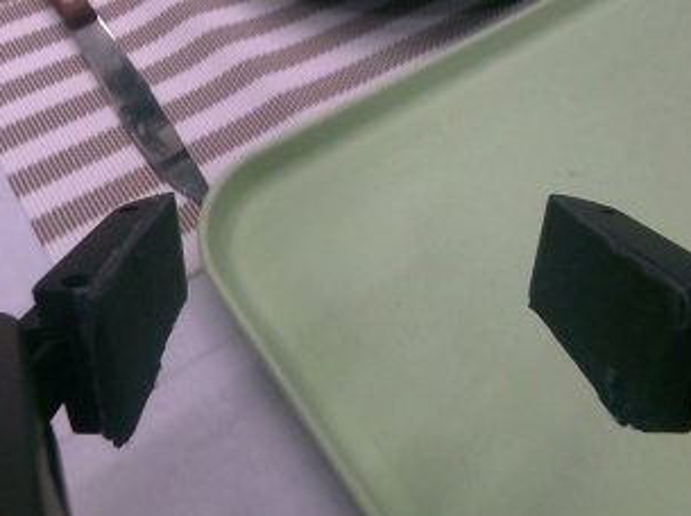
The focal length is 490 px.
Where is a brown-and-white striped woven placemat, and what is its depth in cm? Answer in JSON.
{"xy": [250, 64], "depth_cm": 19.4}
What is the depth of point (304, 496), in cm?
12.7
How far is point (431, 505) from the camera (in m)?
0.122
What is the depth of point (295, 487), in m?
0.128
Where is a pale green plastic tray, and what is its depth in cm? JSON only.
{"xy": [626, 105], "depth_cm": 18.1}
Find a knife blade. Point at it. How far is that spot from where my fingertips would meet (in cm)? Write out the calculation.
Where the fingertips would meet: at (350, 250), depth ≈ 10.8 cm
Knife blade: at (146, 123), depth ≈ 18.1 cm
Forward = object depth - fingertip depth = 18.1 - 10.8 = 7.3 cm
Right of the fingertips ≈ -7.2 cm
Down from the fingertips ≈ -5.0 cm
Straight-line distance = sqrt(forward^2 + right^2 + down^2) = sqrt(7.3^2 + (-7.2)^2 + (-5.0)^2) = 11.4 cm
